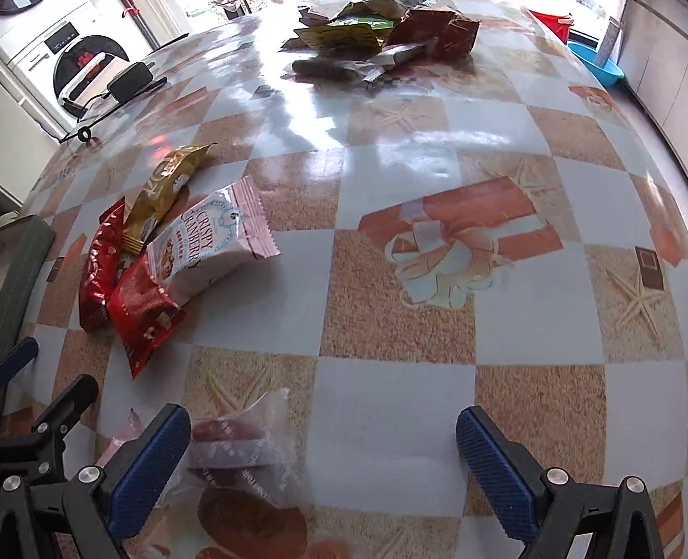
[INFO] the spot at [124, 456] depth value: 6 centimeters
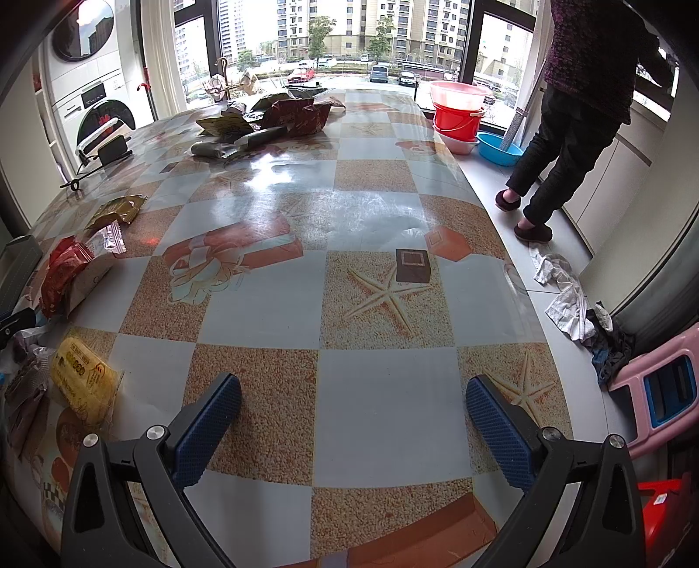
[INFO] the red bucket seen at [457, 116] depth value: 124 centimeters
